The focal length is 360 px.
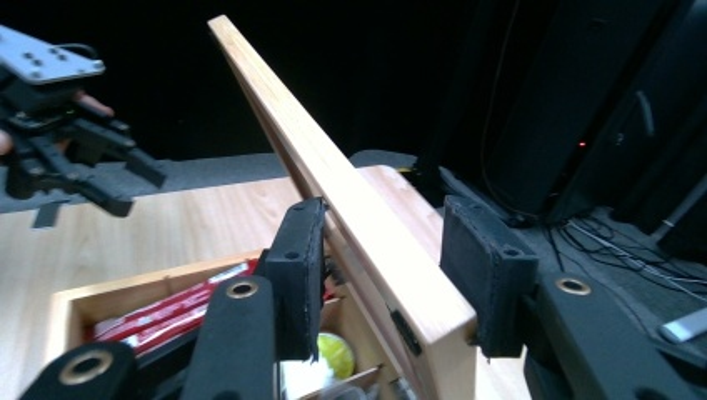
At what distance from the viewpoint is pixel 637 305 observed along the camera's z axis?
1.407 metres

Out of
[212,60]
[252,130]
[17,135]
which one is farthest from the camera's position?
[252,130]

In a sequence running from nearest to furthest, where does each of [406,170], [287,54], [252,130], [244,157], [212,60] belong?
[212,60], [287,54], [252,130], [244,157], [406,170]

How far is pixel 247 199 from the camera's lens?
1.733ft

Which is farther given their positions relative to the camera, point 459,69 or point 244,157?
point 244,157

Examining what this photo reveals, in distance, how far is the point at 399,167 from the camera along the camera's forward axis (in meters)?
1.824

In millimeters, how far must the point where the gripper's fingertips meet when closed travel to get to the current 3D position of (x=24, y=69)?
304

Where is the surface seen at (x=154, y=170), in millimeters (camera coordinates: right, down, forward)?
(-194, -30, 354)

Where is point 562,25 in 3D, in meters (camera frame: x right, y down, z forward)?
(0.736, -0.613, 1.253)

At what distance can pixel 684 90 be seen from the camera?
149.6 cm

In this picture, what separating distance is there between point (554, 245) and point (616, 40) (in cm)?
85.7

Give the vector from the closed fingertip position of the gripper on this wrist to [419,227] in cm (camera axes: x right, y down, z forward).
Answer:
(9.2, 3.1, 42.9)

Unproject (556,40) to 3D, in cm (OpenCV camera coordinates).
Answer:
(73.1, -57.5, 128.6)

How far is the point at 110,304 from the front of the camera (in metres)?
0.299

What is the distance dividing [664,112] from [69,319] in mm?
2056

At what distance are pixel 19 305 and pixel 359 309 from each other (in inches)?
12.98

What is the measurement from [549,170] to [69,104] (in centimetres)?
159.8

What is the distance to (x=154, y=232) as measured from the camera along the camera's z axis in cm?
44.9

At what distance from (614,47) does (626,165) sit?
724 millimetres

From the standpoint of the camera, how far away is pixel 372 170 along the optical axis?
2.120 ft

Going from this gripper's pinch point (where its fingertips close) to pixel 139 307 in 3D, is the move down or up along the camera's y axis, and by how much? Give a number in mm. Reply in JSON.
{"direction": "down", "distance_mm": 85}

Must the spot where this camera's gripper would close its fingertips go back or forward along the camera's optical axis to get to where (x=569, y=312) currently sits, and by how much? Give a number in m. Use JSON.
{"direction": "back", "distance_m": 0.052}

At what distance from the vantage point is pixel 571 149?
141.0 cm

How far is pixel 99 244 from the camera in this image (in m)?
0.420

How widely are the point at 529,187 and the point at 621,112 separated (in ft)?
1.434

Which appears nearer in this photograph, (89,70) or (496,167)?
(89,70)
